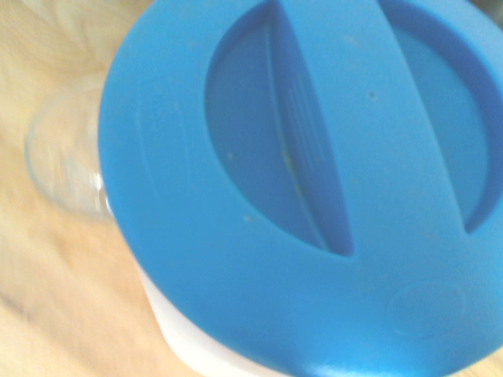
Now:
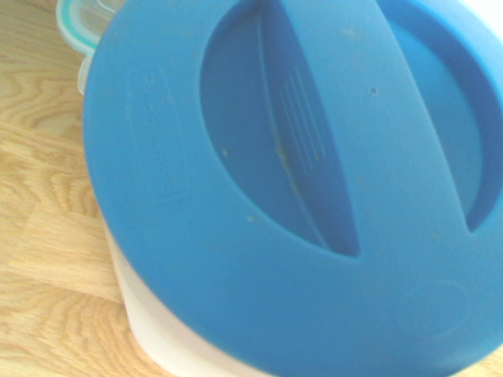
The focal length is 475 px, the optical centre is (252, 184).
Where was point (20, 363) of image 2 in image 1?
out of view
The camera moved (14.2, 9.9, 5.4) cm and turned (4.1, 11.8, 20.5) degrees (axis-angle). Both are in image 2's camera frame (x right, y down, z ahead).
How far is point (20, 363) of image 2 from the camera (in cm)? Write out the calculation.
In image 1: out of view, so can't triangulate
Depth by eye ≈ 29.9 cm
